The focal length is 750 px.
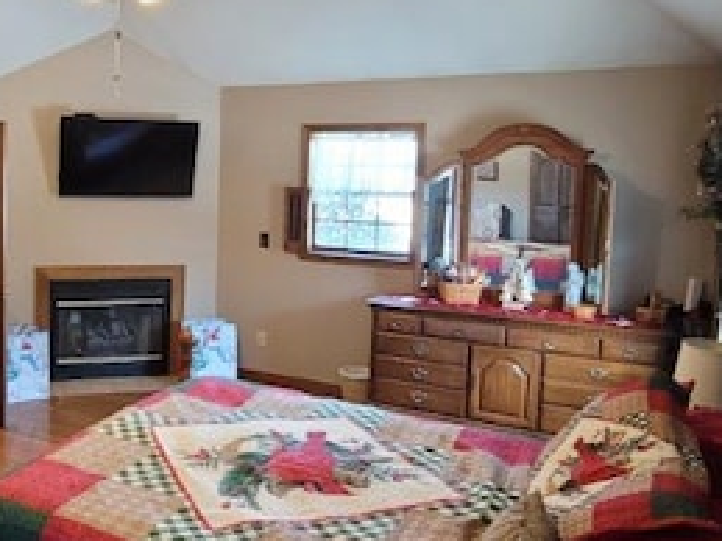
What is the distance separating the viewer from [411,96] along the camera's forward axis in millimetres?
5180

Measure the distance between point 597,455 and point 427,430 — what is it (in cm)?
83

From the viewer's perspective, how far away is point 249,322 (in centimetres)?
574

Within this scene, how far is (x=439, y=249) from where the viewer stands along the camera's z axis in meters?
5.20

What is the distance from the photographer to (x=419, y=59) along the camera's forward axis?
4.95 m

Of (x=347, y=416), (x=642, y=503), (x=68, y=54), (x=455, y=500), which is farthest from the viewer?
(x=68, y=54)

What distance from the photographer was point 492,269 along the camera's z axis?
5067 mm

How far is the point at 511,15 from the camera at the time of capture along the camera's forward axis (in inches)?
174

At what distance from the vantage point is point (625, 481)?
1888mm

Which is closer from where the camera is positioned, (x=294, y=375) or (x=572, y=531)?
(x=572, y=531)

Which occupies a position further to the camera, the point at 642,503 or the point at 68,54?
the point at 68,54

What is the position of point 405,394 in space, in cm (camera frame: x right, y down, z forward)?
(22, 76, 486)

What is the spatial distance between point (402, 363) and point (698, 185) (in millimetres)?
1870

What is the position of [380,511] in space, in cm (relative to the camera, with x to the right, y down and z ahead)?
(3, 65, 211)

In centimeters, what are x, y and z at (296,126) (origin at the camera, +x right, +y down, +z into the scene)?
(-49, -105, 545)

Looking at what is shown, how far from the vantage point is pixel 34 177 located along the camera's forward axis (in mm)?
4981

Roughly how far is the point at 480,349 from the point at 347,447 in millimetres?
2277

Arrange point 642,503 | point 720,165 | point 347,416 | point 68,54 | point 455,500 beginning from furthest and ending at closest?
point 68,54, point 720,165, point 347,416, point 455,500, point 642,503

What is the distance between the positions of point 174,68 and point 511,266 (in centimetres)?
272

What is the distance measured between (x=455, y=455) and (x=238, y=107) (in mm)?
3675

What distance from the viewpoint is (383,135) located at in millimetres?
5285

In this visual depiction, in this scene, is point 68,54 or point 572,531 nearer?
point 572,531

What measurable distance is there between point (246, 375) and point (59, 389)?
1450 millimetres
